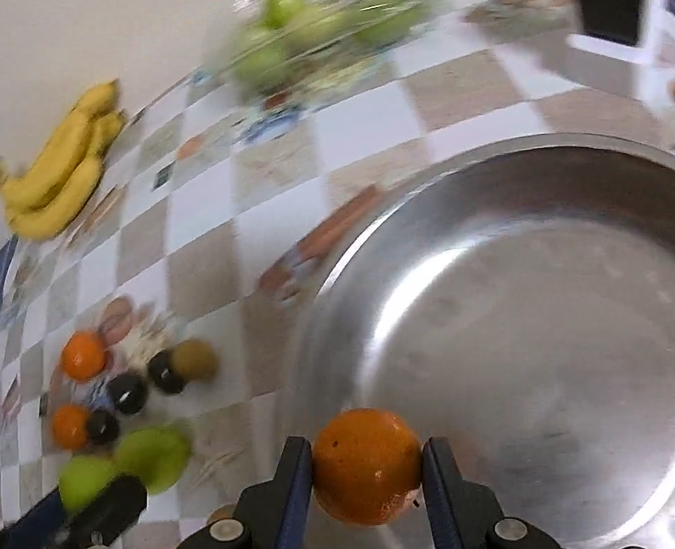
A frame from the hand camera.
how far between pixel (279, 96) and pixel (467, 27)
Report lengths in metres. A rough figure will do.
0.15 m
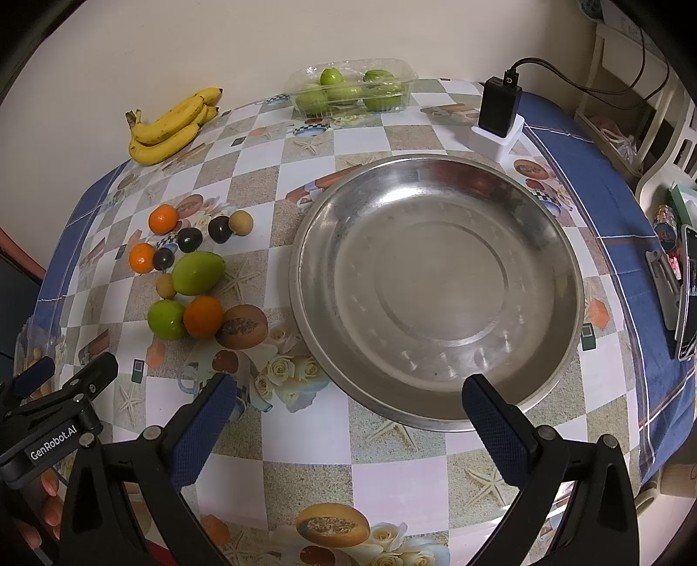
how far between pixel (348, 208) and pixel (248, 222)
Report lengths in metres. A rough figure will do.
0.10 m
